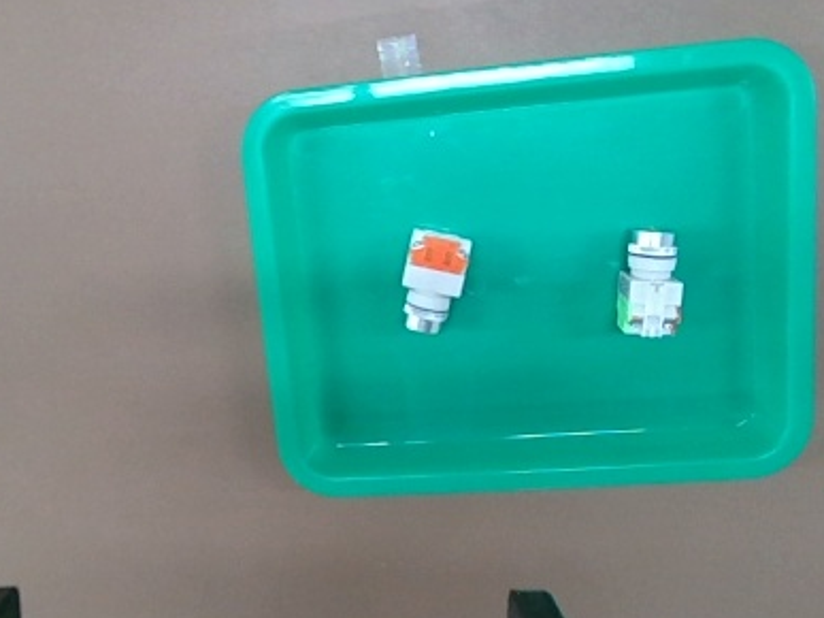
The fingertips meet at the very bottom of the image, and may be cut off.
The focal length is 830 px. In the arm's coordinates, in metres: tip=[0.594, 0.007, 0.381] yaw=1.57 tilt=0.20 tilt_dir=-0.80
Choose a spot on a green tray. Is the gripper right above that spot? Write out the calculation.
Green tray: pixel (541, 160)
Where the gripper would land: (390, 255)
Offset right in the picture: about 0.094 m
Offset up in the picture: about 0.060 m
Picture right, in the arm's axes = (cos(yaw), sin(yaw)) = (cos(1.57), sin(1.57)) = (0.001, 1.000)
Picture up, in the arm's axes = (-sin(yaw), cos(yaw)) = (-1.000, 0.001)
Move = offset right * picture right + offset up * picture up = 0.094 * (0.001, 1.000) + 0.060 * (-1.000, 0.001) = (-0.060, 0.094) m
Target = tip + move = (0.594, 0.007) + (-0.060, 0.094) = (0.534, 0.101) m
Distance to move = sqrt((-0.060)^2 + 0.094^2) = 0.112 m
Lined up (within 0.02 m)? 0.112 >= 0.02, so no
